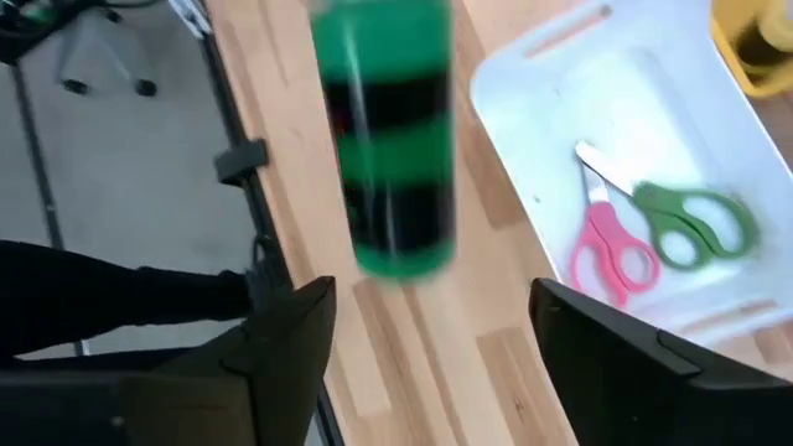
Q: Which is more near to the fingers, the white tray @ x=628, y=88 or the green paint bottle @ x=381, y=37?
A: The green paint bottle.
